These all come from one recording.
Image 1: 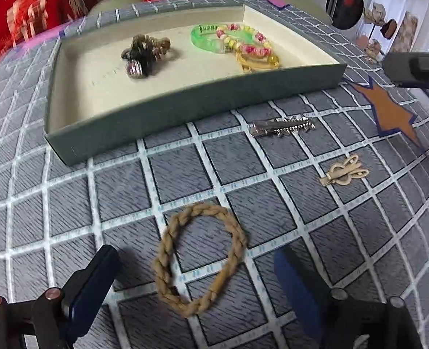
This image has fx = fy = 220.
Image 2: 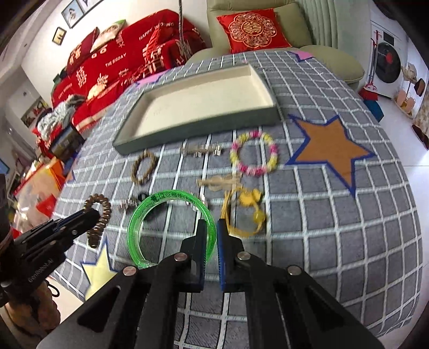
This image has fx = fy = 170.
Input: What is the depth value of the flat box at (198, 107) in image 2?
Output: ~299 mm
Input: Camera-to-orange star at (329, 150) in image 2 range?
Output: ~181 mm
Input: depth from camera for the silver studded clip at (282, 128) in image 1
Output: ~168 mm
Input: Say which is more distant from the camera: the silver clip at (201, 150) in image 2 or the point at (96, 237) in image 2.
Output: The silver clip at (201, 150) in image 2
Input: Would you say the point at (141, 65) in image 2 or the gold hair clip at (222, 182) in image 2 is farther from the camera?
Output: The point at (141, 65) in image 2
